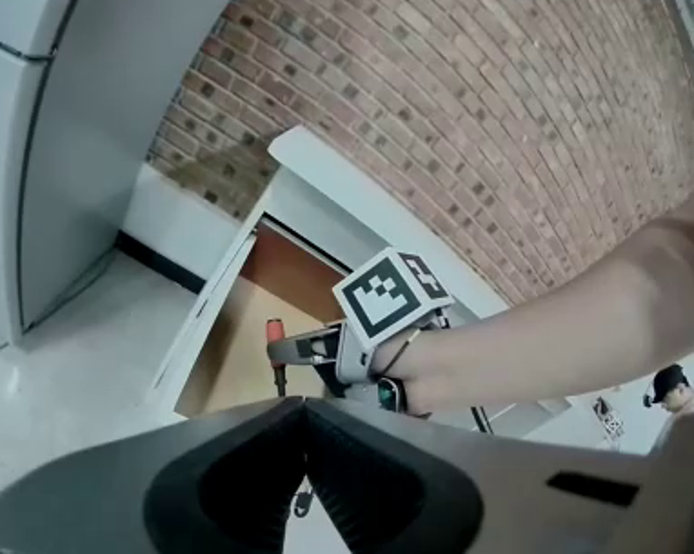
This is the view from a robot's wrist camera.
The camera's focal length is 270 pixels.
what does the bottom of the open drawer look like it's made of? it looks like it's made of light-coloured wood.
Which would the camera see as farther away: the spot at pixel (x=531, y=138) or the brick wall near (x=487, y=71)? the spot at pixel (x=531, y=138)
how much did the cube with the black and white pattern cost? can't tell from the photo
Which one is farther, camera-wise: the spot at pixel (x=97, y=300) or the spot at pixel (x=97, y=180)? the spot at pixel (x=97, y=300)
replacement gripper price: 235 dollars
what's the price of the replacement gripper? 235 dollars
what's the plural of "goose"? it's "geese"
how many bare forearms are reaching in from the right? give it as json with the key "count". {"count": 1}
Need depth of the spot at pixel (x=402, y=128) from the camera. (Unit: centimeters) 80.2 cm
